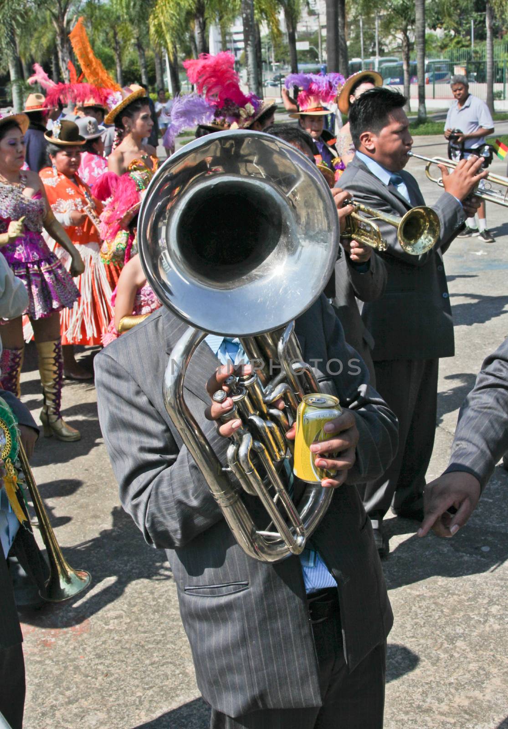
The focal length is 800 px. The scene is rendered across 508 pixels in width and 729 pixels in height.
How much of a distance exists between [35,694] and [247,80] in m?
18.6

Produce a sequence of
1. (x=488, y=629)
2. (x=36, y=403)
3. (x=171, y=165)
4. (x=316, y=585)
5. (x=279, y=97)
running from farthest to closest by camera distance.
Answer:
(x=279, y=97), (x=36, y=403), (x=488, y=629), (x=316, y=585), (x=171, y=165)

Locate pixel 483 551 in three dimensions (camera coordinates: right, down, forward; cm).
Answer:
(108, 88, 376)

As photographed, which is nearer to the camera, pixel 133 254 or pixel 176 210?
pixel 176 210

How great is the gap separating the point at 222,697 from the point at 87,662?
1.50 m

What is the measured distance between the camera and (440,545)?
3852 millimetres

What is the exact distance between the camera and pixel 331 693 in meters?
1.91

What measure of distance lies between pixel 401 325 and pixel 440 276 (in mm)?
326

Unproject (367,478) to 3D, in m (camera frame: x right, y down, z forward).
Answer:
(0.27, 0.27, 1.90)

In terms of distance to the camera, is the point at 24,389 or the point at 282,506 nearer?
the point at 282,506

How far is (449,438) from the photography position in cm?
499

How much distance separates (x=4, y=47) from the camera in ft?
104

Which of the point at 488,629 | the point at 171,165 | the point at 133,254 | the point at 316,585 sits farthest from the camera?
the point at 133,254

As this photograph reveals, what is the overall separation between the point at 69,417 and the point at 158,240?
14.7 feet

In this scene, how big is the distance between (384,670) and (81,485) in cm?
308

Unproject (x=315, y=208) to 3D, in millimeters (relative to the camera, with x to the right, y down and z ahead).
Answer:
(131, -331, 1695)

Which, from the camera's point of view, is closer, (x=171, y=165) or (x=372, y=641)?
(x=171, y=165)

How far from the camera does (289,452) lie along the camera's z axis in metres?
1.75

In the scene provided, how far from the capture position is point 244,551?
5.75 feet

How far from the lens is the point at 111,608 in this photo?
352 centimetres

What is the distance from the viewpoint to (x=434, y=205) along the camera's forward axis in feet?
12.5

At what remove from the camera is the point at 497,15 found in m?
30.6

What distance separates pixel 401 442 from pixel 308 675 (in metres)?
2.27
